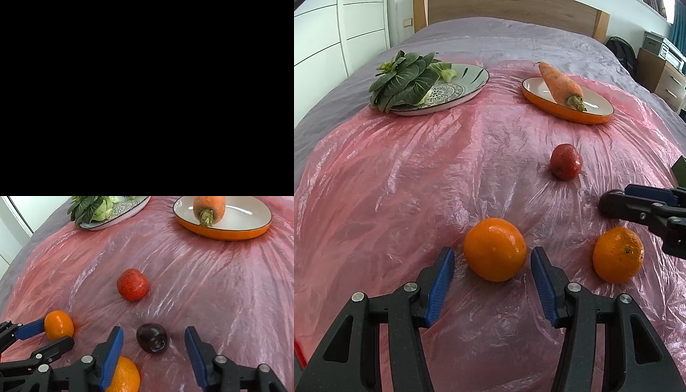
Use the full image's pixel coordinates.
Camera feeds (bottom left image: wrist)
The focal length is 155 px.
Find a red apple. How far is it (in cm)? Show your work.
Pixel: (132, 285)
Edge pixels: (122, 273), (143, 297)
Size in the image = √((143 - 122)² + (297 - 273)²) = 32 px
True size ≈ 3.3 cm
Distance from the camera = focal length × true size / size in the image = 155 × 3.3 / 32 = 16.0 cm
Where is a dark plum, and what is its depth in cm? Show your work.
Pixel: (152, 338)
Edge pixels: (137, 340), (168, 337)
Size in the image = √((168 - 137)² + (340 - 337)²) = 31 px
True size ≈ 2.7 cm
Distance from the camera = focal length × true size / size in the image = 155 × 2.7 / 31 = 13.5 cm
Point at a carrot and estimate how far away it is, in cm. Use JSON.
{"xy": [210, 197], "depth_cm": 18.2}
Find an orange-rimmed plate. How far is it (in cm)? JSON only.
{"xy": [231, 231], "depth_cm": 16.8}
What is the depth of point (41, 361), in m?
0.105
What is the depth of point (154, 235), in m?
0.222
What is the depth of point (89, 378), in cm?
6.5
